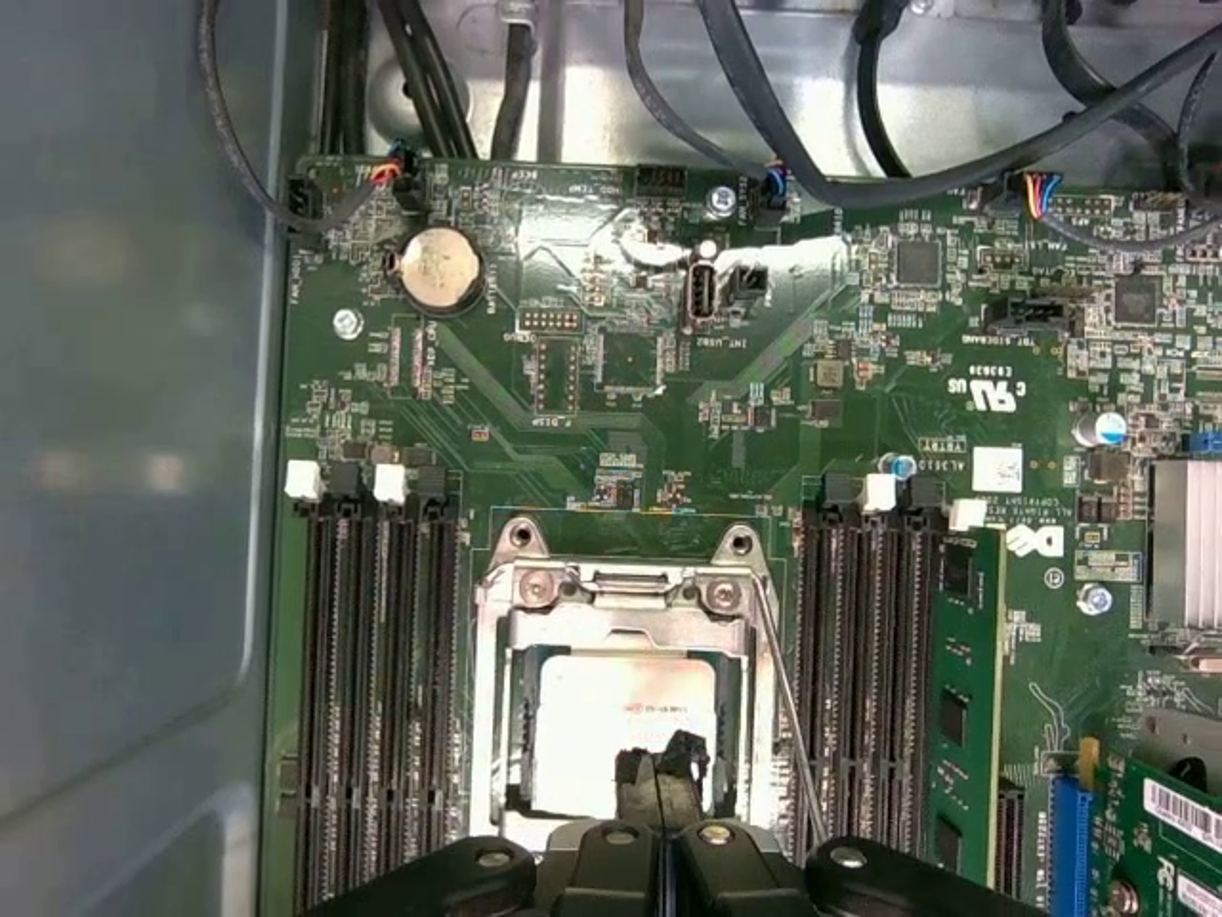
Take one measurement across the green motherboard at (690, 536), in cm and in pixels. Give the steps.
True size ≈ 22.6 cm
Edge pixels: (277, 536), (1150, 536)
Apparent size = 1150 − 277 = 873 px
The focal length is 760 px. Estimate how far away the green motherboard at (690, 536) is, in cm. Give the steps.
Depth = focal length × true size / apparent size = 760 × 22.6 / 873 = 19.7 cm
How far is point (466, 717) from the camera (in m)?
0.19
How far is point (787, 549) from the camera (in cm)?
19.5
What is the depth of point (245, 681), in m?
0.18
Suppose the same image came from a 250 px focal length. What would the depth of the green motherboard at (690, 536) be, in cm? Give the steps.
Depth = focal length × true size / apparent size = 250 × 22.6 / 873 = 6.5 cm
